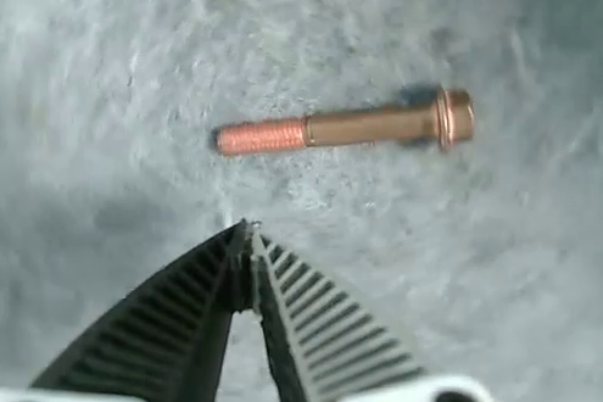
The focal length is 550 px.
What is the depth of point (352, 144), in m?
0.170
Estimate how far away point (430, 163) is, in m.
0.167
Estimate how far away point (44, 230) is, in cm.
19.9
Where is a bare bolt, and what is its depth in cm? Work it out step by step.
Location: (344, 124)
Edges: (221, 126), (474, 116)
Apparent size = √((474 − 221)² + (126 − 116)²) = 253 px
True size ≈ 7.6 cm
Depth = focal length × true size ÷ apparent size = 550 × 7.6 ÷ 253 = 16.5 cm
